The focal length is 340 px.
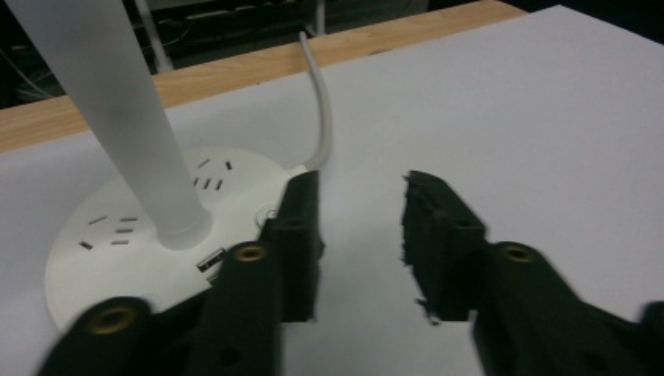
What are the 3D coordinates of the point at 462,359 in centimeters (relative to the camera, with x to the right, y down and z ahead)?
(5.7, 7.5, 14.9)

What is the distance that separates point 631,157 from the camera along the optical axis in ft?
0.780

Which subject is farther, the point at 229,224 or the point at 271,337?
the point at 229,224

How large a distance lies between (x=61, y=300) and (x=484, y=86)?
31.8cm

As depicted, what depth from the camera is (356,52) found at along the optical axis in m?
0.361

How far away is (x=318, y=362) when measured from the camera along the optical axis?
147mm

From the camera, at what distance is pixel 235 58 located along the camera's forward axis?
359 mm

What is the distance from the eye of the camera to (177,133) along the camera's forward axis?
246mm

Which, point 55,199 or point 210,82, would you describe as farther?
point 210,82

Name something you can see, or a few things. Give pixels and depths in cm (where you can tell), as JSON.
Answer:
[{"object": "white cable", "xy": [321, 118]}, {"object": "frosted stem", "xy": [124, 110], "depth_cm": 10.1}]

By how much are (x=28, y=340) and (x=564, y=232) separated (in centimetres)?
27.6

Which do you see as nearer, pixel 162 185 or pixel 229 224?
pixel 162 185

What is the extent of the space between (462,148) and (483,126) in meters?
0.034

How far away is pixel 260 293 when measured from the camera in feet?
0.200

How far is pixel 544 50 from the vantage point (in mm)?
342

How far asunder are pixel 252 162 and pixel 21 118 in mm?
242

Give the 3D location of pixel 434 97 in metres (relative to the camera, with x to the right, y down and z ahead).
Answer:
(0.085, -0.076, 0.283)

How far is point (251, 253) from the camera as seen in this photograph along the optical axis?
0.074 meters
